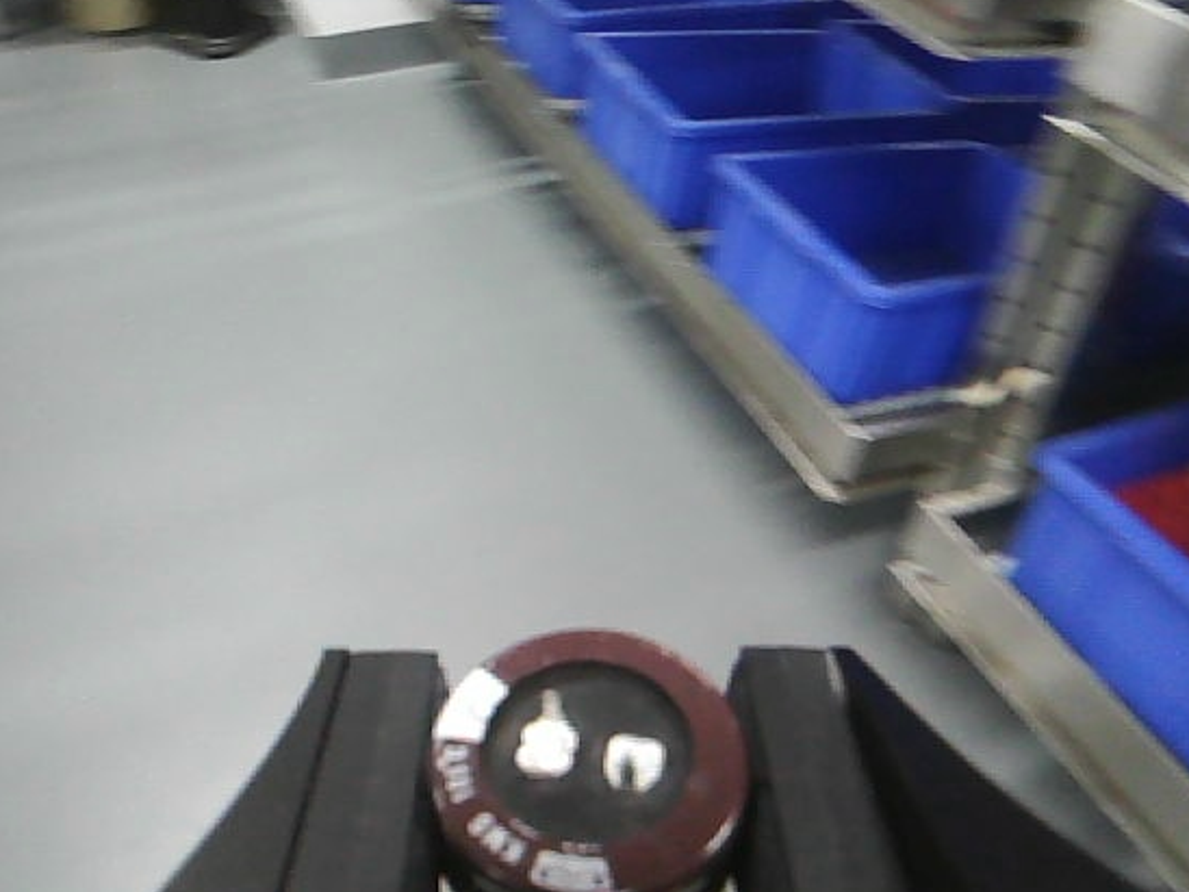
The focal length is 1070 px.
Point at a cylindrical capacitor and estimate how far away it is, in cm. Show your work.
Location: (589, 758)
Edge pixels: (439, 811), (743, 811)
Span in pixels = 743 − 439 = 304 px
Actual span ≈ 3.0 cm
Depth = focal length × actual span ÷ span in pixels = 1070 × 3.0 ÷ 304 = 10.6 cm
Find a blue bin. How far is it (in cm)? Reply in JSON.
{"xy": [838, 263], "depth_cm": 119.3}
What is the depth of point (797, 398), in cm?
129.5
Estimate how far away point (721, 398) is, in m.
1.760
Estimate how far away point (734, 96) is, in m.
1.803
